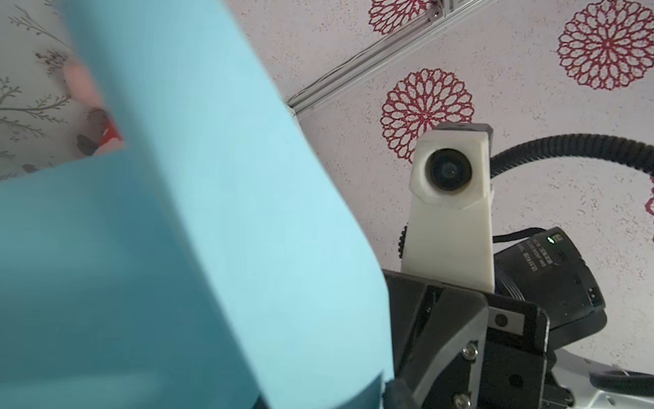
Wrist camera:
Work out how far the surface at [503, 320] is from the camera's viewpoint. 16.9 centimetres
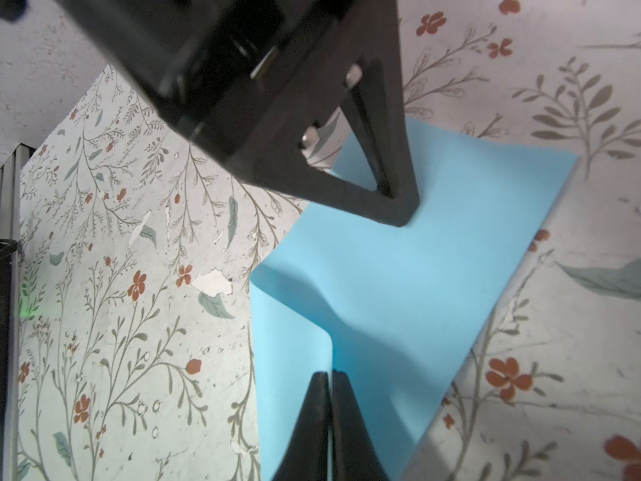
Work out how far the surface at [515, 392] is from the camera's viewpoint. 8.9 centimetres
